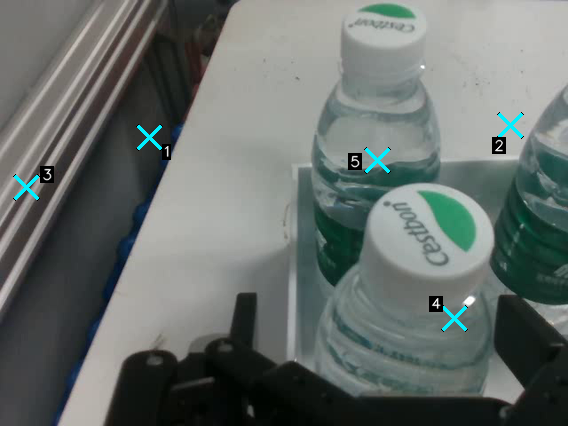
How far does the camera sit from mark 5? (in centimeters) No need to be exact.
23

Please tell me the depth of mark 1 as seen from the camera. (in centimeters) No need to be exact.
82

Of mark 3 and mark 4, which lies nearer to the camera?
mark 4

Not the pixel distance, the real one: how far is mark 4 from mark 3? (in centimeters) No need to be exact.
44

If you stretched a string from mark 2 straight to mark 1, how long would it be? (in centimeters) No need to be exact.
55

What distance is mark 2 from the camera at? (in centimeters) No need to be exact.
42

